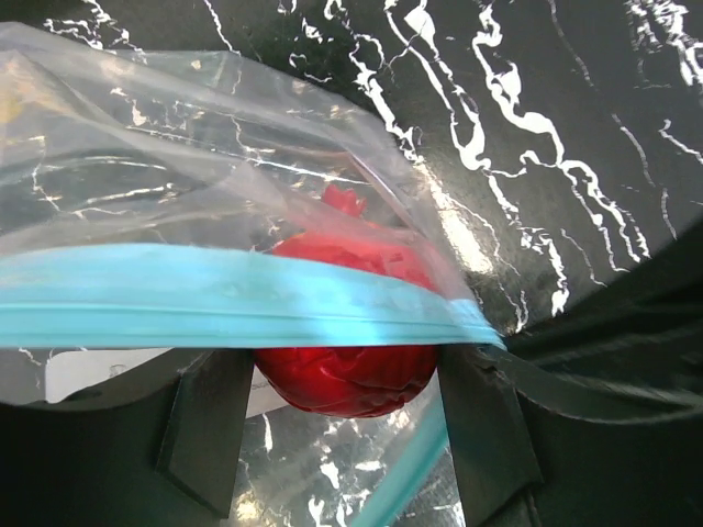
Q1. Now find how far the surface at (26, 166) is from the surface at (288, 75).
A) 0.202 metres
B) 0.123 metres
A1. B

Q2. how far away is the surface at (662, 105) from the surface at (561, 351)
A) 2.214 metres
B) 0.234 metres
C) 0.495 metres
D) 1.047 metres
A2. B

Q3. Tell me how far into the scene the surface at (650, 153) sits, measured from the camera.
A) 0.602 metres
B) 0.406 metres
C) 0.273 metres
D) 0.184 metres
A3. C

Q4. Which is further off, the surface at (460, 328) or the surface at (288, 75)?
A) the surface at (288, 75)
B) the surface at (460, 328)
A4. A

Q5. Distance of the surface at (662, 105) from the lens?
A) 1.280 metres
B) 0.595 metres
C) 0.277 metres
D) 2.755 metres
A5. C

